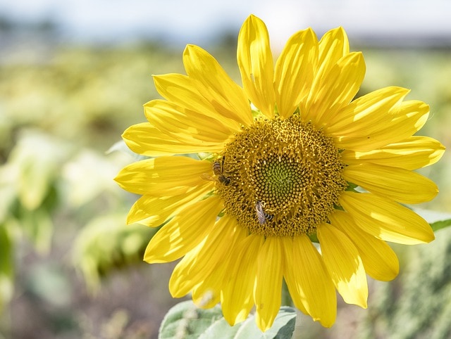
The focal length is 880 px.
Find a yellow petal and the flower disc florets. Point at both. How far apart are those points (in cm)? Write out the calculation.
Yellow petal: pixel (400, 153), depth ≈ 47.0 cm
Flower disc florets: pixel (281, 176), depth ≈ 51.3 cm
Gap in the image plane ≈ 6.2 cm
Depth gap = 51.3 - 47.0 = 4.3 cm
Distance = √(gap in the image plane² + depth gap²) = √(6.2² + 4.3²) = 7.5 cm
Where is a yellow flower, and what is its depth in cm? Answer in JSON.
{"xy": [279, 176], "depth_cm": 51.2}
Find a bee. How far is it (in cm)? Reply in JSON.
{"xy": [218, 173], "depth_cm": 49.8}
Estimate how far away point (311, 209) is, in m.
0.51
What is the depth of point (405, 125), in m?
0.46
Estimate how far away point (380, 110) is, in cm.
46.3
